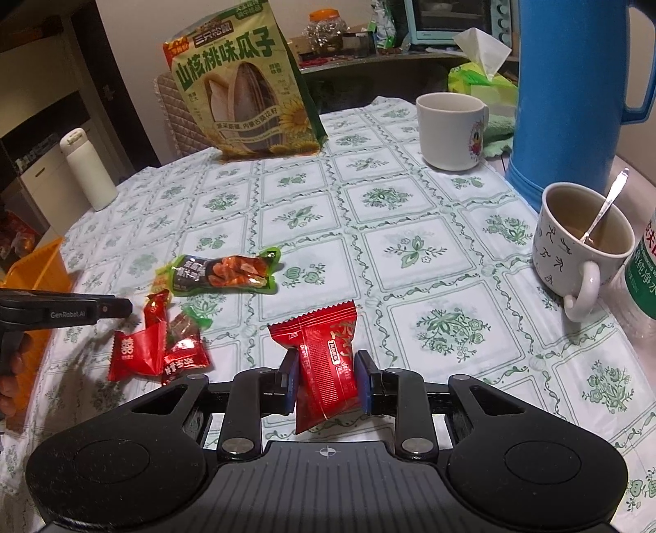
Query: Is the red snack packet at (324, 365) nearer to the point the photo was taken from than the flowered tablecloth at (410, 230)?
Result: Yes
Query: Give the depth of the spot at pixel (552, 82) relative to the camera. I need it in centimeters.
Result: 17.6 cm
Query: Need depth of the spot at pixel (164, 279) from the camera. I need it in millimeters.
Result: 286 mm
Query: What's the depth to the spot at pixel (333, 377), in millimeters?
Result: 132 mm
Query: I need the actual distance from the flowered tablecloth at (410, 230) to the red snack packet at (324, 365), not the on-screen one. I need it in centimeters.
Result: 18.6 cm
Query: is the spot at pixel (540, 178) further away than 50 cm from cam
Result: No
